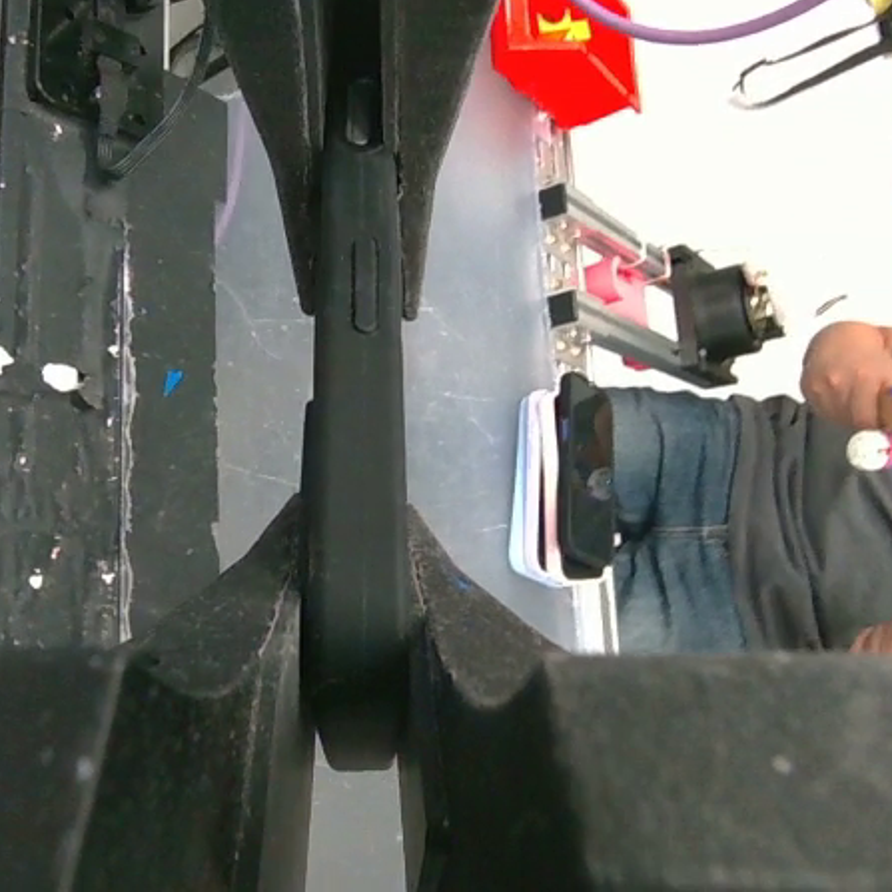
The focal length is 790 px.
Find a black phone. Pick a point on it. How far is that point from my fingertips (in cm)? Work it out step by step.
Where the fingertips would meet: pixel (354, 515), depth ≈ 14.9 cm
Black phone: pixel (585, 453), depth ≈ 63.7 cm
Ahead = object depth − fingertip depth = 63.7 − 14.9 = 48.8 cm
Right of the fingertips ≈ 18.2 cm
Down from the fingertips ≈ 1.0 cm
Straight-line distance = √(ahead² + right² + down²) = √(48.8² + 18.2² + 1.0²) = 52.1 cm
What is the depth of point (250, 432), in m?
0.429
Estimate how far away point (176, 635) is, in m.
0.081
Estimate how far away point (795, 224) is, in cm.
204.2
